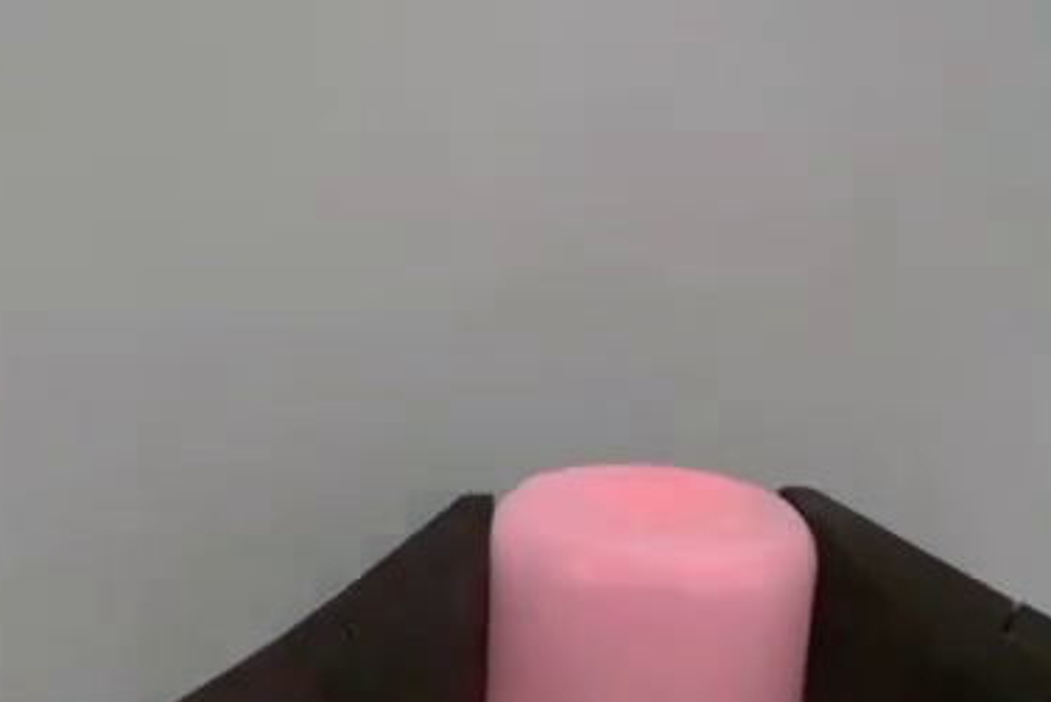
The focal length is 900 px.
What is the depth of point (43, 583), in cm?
12.5
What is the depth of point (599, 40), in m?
0.140
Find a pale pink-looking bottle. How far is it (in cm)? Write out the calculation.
Location: (647, 557)
Endpoints: (491, 662), (801, 679)
Span in pixels = sqrt((801 - 491)^2 + (679 - 662)^2) = 310 px
Actual span: about 3.0 cm
Distance from the camera = focal length * actual span / span in pixels = 900 * 3.0 / 310 = 8.7 cm
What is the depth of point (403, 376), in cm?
13.2
